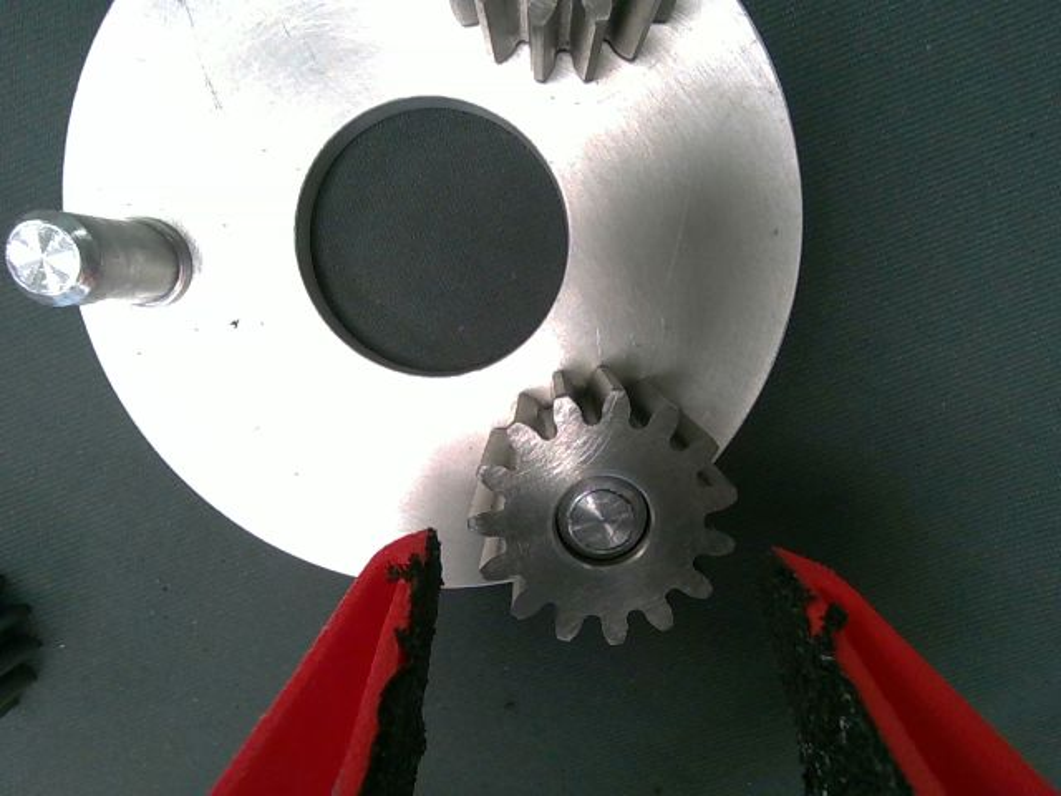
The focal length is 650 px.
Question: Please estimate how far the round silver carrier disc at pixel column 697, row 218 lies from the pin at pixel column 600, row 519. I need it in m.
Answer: 0.058 meters

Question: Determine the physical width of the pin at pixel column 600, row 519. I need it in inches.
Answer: 0.6 inches

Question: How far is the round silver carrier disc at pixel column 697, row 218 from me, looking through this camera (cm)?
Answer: 11.6 centimeters

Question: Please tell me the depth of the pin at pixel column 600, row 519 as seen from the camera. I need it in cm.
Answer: 9.7 centimeters

